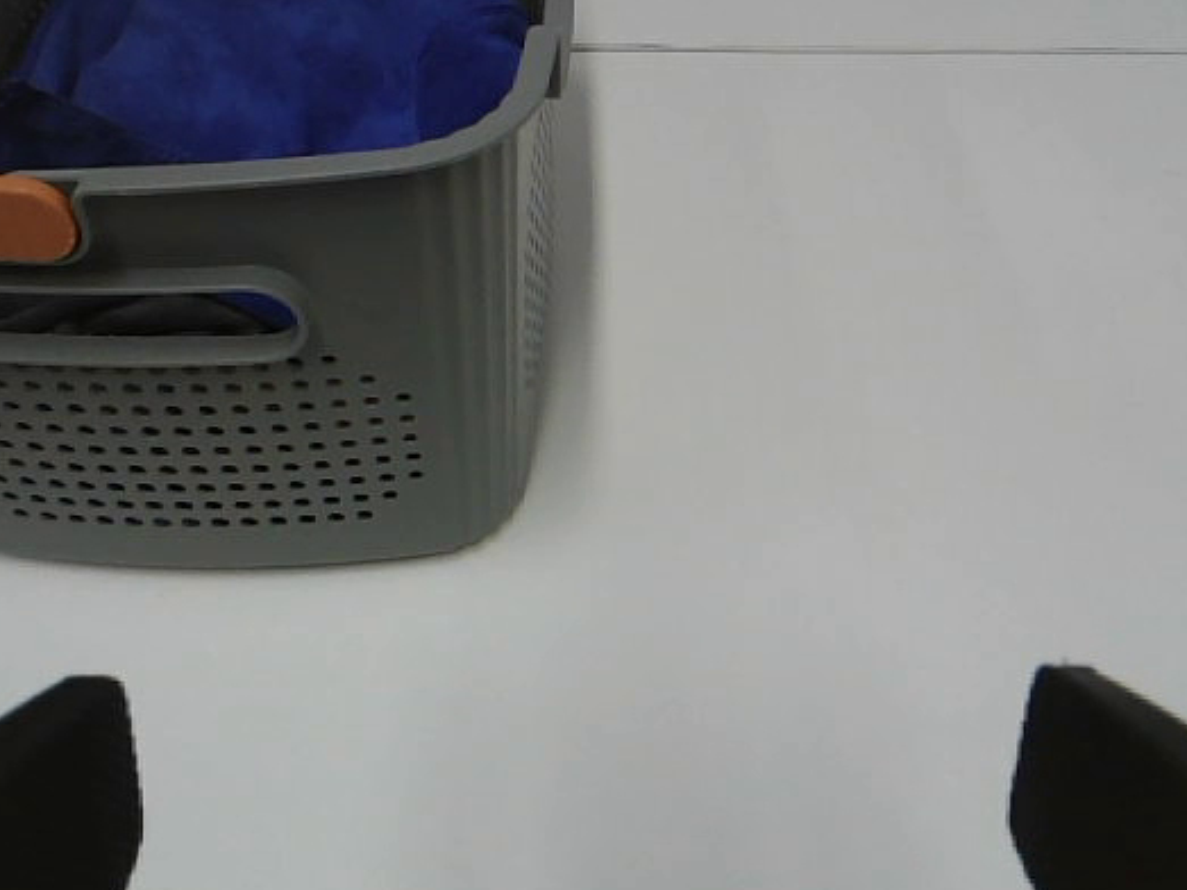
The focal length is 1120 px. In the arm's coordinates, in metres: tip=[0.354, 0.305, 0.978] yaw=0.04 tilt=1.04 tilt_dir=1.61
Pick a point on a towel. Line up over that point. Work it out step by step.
Towel: at (266, 55)
Going straight down, the gripper lands: below the picture
Error right in the picture ~ -0.130 m
Error up in the picture ~ 0.394 m
Picture right, in the arm's axes = (cos(yaw), sin(yaw)) = (cos(0.04), sin(0.04)) = (0.999, 0.040)
Picture up, in the arm's axes = (-sin(yaw), cos(yaw)) = (-0.040, 0.999)
Move = error right * picture right + error up * picture up = -0.130 * (0.999, 0.040) + 0.394 * (-0.040, 0.999) = (-0.146, 0.388) m
Goal = tip + move = (0.354, 0.305) + (-0.146, 0.388) = (0.208, 0.693) m
Length of the move = sqrt((-0.146)**2 + 0.388**2) = 0.415 m
Lined up before the move (within 0.02 m)? 0.415 >= 0.02, so no
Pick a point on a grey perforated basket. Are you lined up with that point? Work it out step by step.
Grey perforated basket: at (243, 427)
Going straight down, the gripper lands: below the picture
Error right in the picture ~ -0.103 m
Error up in the picture ~ 0.181 m
Picture right, in the arm's axes = (cos(yaw), sin(yaw)) = (cos(0.04), sin(0.04)) = (0.999, 0.040)
Picture up, in the arm's axes = (-sin(yaw), cos(yaw)) = (-0.040, 0.999)
Move = error right * picture right + error up * picture up = -0.103 * (0.999, 0.040) + 0.181 * (-0.040, 0.999) = (-0.110, 0.177) m
Goal = tip + move = (0.354, 0.305) + (-0.110, 0.177) = (0.244, 0.482) m
Length of the move = sqrt((-0.110)**2 + 0.177**2) = 0.208 m
Lined up (within 0.02 m)? 0.208 >= 0.02, so no
